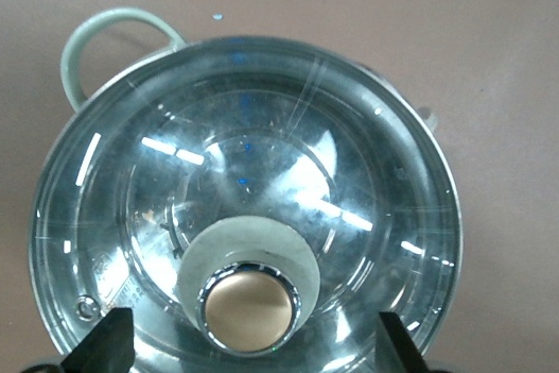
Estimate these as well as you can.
Operator: To point the jaws dead-on at the lid knob seen at (x=248, y=308), how much should they move horizontally and vertically in the gripper frame?
Robot: Correction is 3 mm to the left and 7 mm up.
Operator: Along the line the hand is pointing, how far ahead of the fingertips does the lid knob seen at (x=248, y=308) lie?
Robot: Around 7 mm to go.
